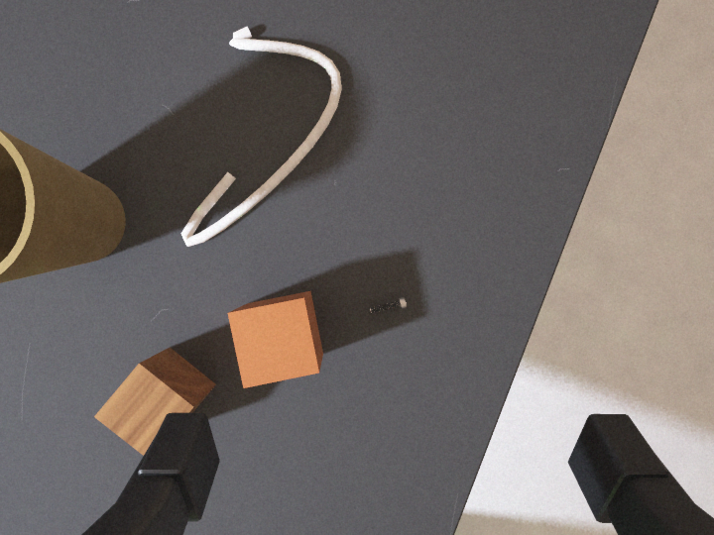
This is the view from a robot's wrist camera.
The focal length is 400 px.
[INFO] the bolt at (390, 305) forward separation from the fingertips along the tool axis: 115 mm
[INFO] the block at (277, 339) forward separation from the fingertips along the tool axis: 80 mm
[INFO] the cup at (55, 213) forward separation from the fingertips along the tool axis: 80 mm
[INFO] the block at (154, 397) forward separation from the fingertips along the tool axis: 67 mm
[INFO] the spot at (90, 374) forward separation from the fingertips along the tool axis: 95 mm
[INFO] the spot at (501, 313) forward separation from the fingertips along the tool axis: 119 mm
